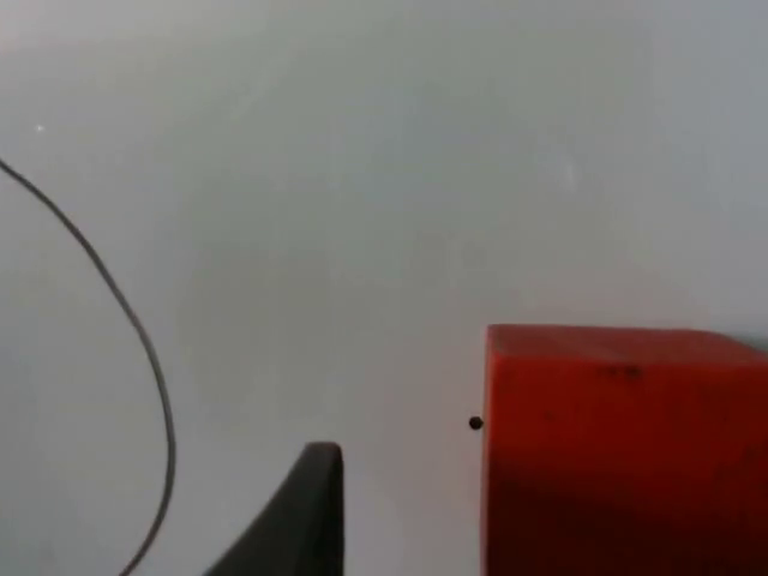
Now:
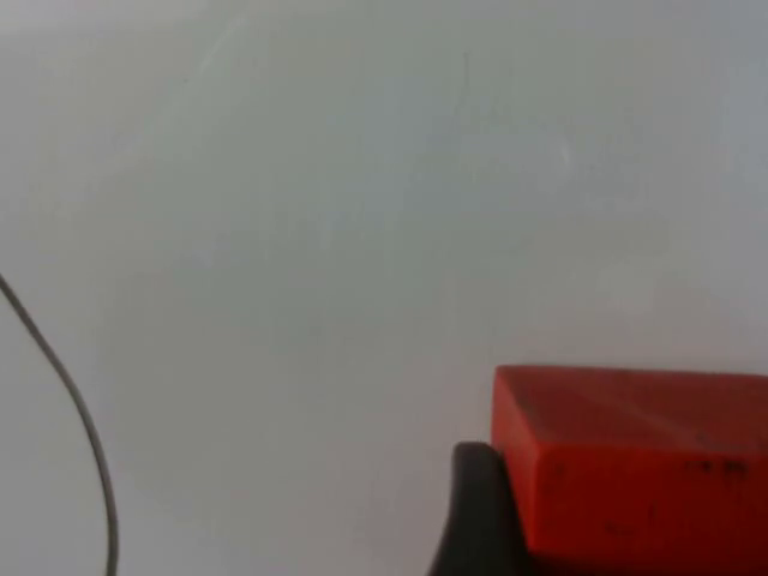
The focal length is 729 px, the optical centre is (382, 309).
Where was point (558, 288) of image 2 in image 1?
[540, 256]
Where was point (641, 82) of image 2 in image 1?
[608, 92]
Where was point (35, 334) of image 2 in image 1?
[113, 290]
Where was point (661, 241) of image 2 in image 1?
[623, 219]
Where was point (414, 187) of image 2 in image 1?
[425, 174]
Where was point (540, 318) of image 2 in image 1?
[525, 281]
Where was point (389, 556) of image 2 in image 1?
[400, 473]
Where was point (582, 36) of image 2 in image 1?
[562, 55]
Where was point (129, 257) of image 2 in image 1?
[192, 228]
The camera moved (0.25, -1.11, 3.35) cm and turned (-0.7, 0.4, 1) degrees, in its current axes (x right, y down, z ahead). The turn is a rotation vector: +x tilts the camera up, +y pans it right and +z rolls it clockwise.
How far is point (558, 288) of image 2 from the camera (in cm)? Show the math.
In image 1: (540, 256)
Lens distortion: small
Without the rotation = (540, 256) rotated by (0.7, -0.4, -1) degrees = (534, 244)
Parallax in y = 244 − 288 = -44 px
Pixels from centre = 244 − 309 = -65 px
Depth = (focal length × move down − pixels from centre × move ahead) ÷ parallax = (729 × (-1.11) − (-65) × 3.35) ÷ (-44) = (-809.19 − (-217.75)) ÷ (-44) = -591.44 ÷ (-44) = 13.4 cm
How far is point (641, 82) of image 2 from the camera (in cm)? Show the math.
In image 1: (608, 92)
Lens distortion: small
Without the rotation = (608, 92) rotated by (0.7, -0.4, -1) degrees = (599, 79)
Parallax in x = 599 − 641 = -42 px
Pixels from centre = 599 − 382 = 217 px
Depth = (focal length × move right − pixels from centre × move ahead) ÷ parallax = (729 × 0.25 − 217 × 3.35) ÷ (-42) = (182.25 − 726.95) ÷ (-42) = -544.7 ÷ (-42) = 13.0 cm
